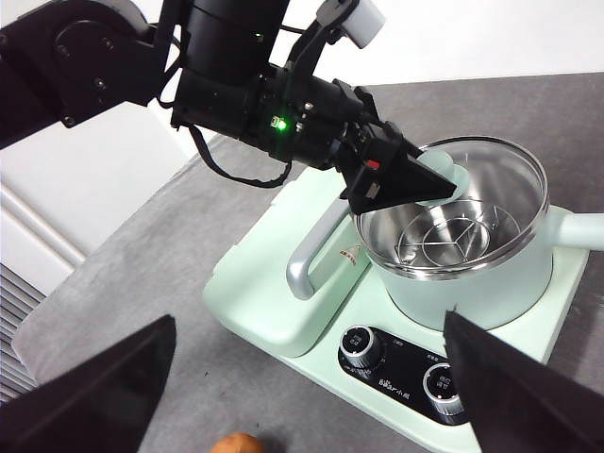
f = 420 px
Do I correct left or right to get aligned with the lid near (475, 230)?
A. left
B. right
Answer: B
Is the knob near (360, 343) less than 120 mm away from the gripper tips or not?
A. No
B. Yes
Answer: A
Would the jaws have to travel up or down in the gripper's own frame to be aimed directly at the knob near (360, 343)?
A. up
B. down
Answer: B
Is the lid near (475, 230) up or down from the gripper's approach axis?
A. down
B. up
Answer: A
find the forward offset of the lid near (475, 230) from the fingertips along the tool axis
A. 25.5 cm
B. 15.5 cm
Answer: A
